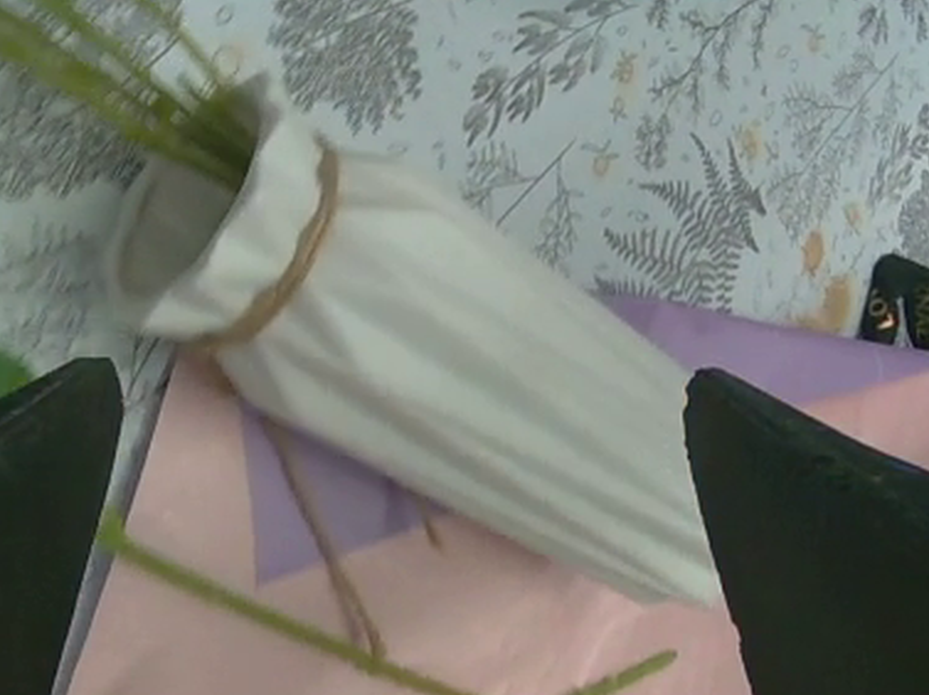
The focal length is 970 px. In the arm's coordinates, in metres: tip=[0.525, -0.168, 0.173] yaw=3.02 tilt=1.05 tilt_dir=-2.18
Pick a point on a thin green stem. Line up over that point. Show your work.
Thin green stem: pixel (287, 627)
Going straight down, the gripper lands at: (122, 340)
Gap right in the image ≈ 0.070 m
Gap up in the image ≈ -0.096 m
Image right, in the arm's axes = (cos(yaw), sin(yaw)) = (cos(3.02), sin(3.02)) = (-0.993, 0.121)
Image up, in the arm's axes = (-sin(yaw), cos(yaw)) = (-0.121, -0.993)
Move = gap right · image right + gap up · image up = 0.070 · (-0.993, 0.121) + (-0.096) · (-0.121, -0.993) = (-0.058, 0.104) m
Target = tip + move = (0.525, -0.168) + (-0.058, 0.104) = (0.467, -0.064) m
Length of the move = √((-0.058)² + 0.104²) = 0.119 m
Lined up already (within 0.02 m)? 0.119 ≥ 0.02, so no
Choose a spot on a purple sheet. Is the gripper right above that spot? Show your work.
Purple sheet: pixel (802, 368)
Going straight down, the gripper lands at: (122, 340)
Gap right in the image ≈ 0.346 m
Gap up in the image ≈ -0.030 m
Image right, in the arm's axes = (cos(yaw), sin(yaw)) = (cos(3.02), sin(3.02)) = (-0.993, 0.121)
Image up, in the arm's axes = (-sin(yaw), cos(yaw)) = (-0.121, -0.993)
Move = gap right · image right + gap up · image up = 0.346 · (-0.993, 0.121) + (-0.030) · (-0.121, -0.993) = (-0.340, 0.072) m
Target = tip + move = (0.525, -0.168) + (-0.340, 0.072) = (0.185, -0.096) m
Length of the move = √((-0.340)² + 0.072²) = 0.348 m
Lined up (within 0.02 m)? 0.348 ≥ 0.02, so no
